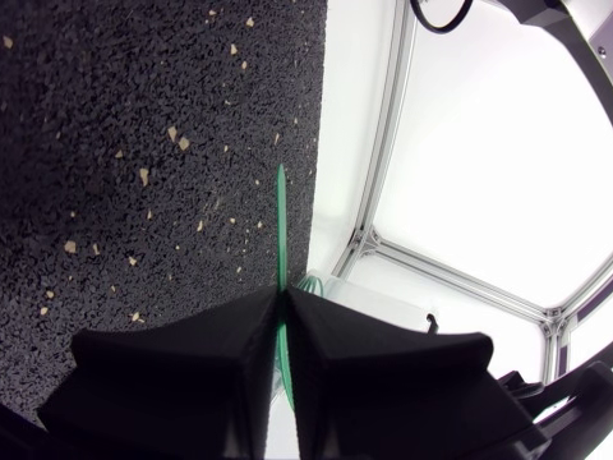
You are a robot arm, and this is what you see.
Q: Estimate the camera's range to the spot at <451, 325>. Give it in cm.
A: 70.9 centimeters
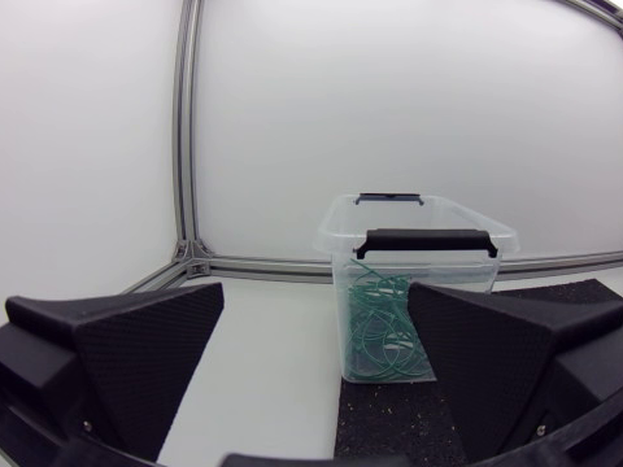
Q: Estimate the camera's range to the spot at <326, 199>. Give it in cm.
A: 61.8 centimeters
